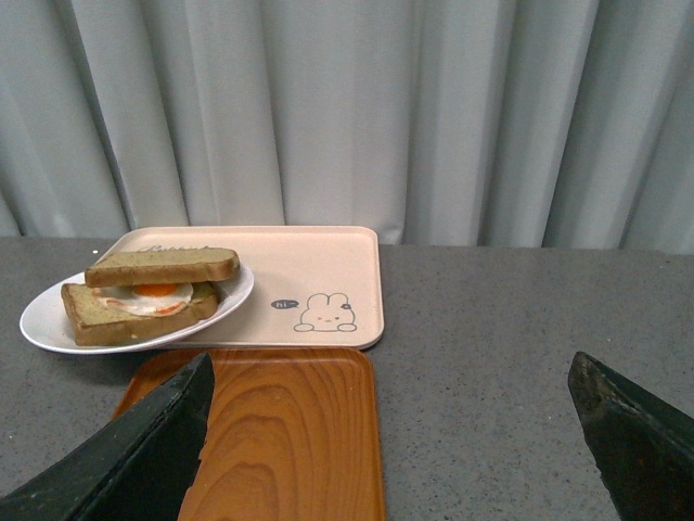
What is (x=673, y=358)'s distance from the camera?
1.408 feet

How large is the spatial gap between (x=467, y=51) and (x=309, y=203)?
289 mm

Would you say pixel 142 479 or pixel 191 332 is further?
pixel 191 332

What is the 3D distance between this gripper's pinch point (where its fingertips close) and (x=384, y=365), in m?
0.335

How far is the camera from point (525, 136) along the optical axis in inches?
22.63

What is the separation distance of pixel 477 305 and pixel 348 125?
284 millimetres

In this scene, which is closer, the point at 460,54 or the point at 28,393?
the point at 28,393

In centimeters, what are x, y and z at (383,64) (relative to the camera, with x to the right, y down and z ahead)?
(4.4, -24.5, 52.5)

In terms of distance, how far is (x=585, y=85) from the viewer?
547mm

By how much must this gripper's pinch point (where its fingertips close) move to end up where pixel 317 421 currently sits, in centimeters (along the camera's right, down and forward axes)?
(-3.4, 11.0, 26.4)

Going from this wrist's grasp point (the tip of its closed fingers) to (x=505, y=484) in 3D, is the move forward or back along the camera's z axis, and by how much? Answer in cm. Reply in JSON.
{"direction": "forward", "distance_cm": 21.9}

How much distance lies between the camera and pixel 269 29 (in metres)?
0.522

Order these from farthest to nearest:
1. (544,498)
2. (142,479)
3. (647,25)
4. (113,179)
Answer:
1. (113,179)
2. (647,25)
3. (544,498)
4. (142,479)

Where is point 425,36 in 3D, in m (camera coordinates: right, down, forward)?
(0.094, -0.277, 0.520)

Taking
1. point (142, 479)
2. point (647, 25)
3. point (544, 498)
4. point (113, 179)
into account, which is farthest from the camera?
point (113, 179)

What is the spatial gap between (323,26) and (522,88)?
0.261 metres

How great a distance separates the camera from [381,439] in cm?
35.3

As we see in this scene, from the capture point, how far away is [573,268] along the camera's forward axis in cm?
57.9

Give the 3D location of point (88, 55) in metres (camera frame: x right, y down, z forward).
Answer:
(-0.315, -0.254, 0.519)

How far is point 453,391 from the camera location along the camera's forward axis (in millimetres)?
397

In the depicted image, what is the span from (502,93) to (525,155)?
0.090 meters

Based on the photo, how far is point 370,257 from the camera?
60.0 cm

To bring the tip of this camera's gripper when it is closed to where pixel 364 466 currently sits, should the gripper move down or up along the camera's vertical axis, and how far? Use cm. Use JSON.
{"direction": "down", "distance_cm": 13.1}

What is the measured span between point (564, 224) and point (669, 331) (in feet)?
0.728

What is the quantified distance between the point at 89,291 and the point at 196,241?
21.5 cm

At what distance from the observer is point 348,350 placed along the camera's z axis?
0.428 m
